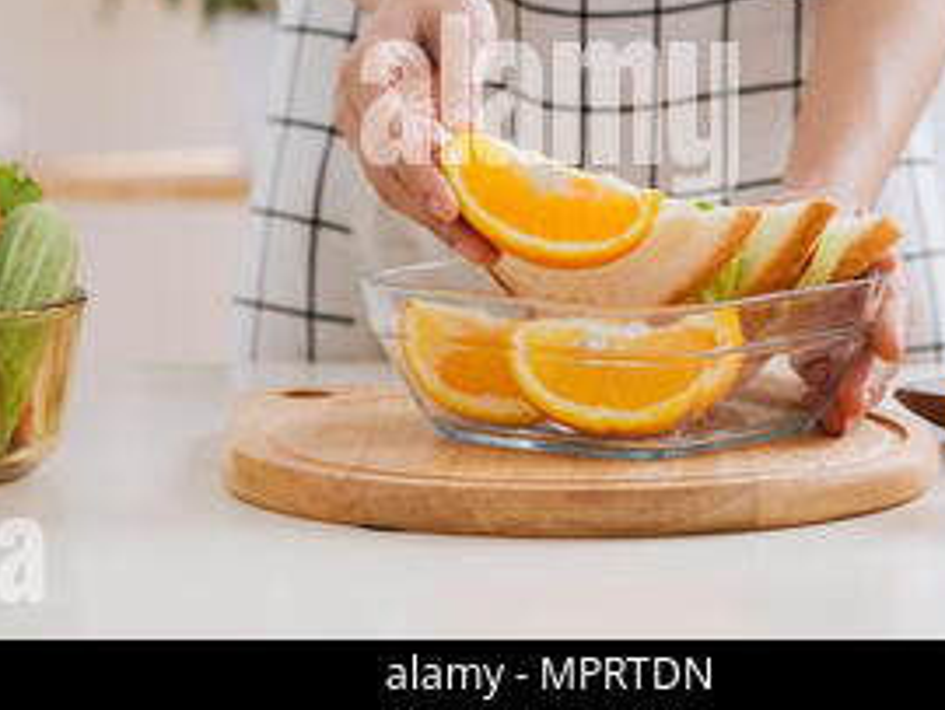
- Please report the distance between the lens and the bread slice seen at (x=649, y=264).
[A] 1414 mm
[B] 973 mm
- [B]
